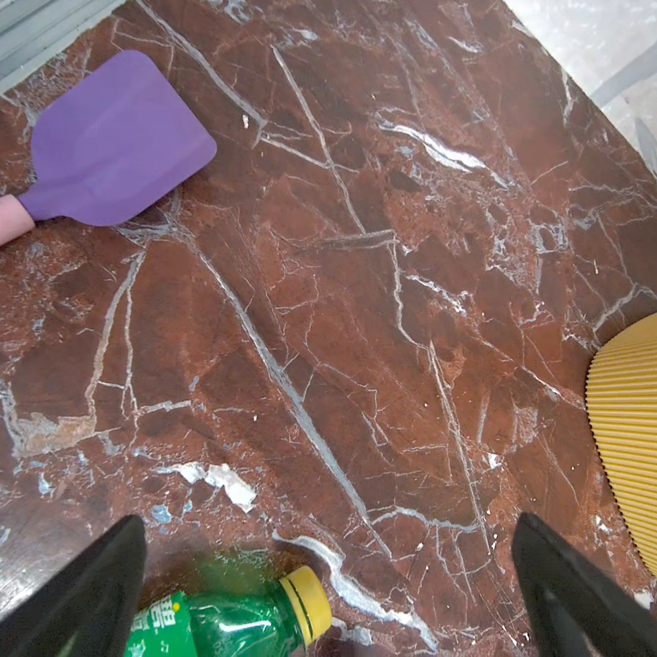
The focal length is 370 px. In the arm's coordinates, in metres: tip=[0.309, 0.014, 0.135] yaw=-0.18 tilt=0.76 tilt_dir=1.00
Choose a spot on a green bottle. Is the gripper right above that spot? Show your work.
Green bottle: at (224, 620)
Where the gripper would land: (247, 472)
Error right in the image ≈ -0.012 m
Error up in the image ≈ -0.058 m
Image right, in the arm's axes = (cos(yaw), sin(yaw)) = (cos(-0.18), sin(-0.18)) = (0.984, -0.179)
Image up, in the arm's axes = (-sin(yaw), cos(yaw)) = (0.179, 0.984)
Move = error right × image right + error up × image up = -0.012 × (0.984, -0.179) + (-0.058) × (0.179, 0.984) = (-0.022, -0.055) m
New position = tip + move = (0.309, 0.014) + (-0.022, -0.055) = (0.287, -0.041) m
Length of the move = √((-0.022)² + (-0.055)²) = 0.059 m
Lined up (within 0.02 m)? 0.059 ≥ 0.02, so no
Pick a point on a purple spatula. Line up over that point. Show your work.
Purple spatula: at (114, 143)
Where the gripper would land: (247, 472)
Error right in the image ≈ -0.081 m
Error up in the image ≈ 0.164 m
Image right, in the arm's axes = (cos(yaw), sin(yaw)) = (cos(-0.18), sin(-0.18)) = (0.984, -0.179)
Image up, in the arm's axes = (-sin(yaw), cos(yaw)) = (0.179, 0.984)
Move = error right × image right + error up × image up = -0.081 × (0.984, -0.179) + 0.164 × (0.179, 0.984) = (-0.050, 0.176) m
New position = tip + move = (0.309, 0.014) + (-0.050, 0.176) = (0.259, 0.190) m
Length of the move = √((-0.050)² + 0.176²) = 0.183 m
Lined up already (within 0.02 m)? 0.183 ≥ 0.02, so no
